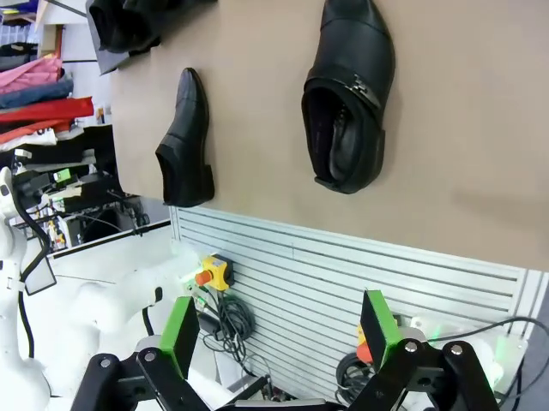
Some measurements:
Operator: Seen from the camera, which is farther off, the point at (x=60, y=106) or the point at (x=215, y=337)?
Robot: the point at (x=60, y=106)
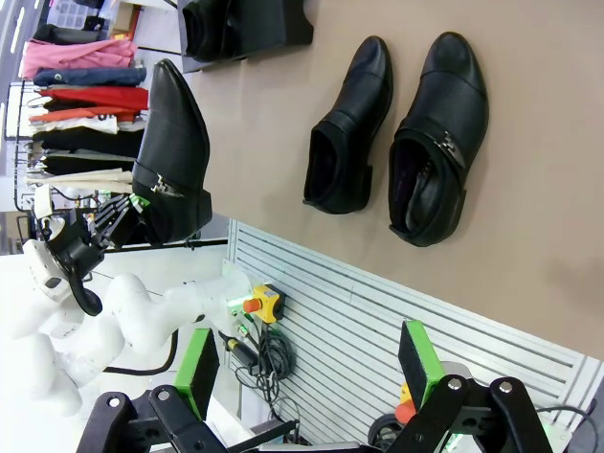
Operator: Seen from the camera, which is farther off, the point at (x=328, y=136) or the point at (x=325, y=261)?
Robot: the point at (x=325, y=261)
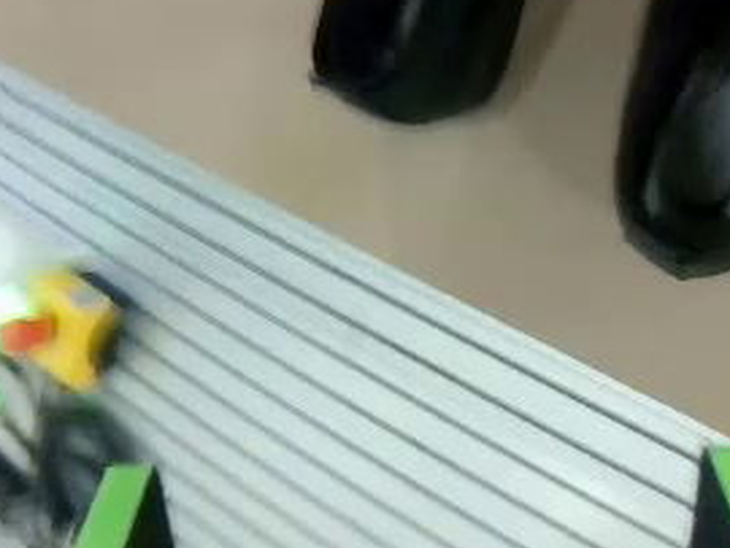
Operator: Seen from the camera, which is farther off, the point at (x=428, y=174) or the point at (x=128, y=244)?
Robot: the point at (x=128, y=244)
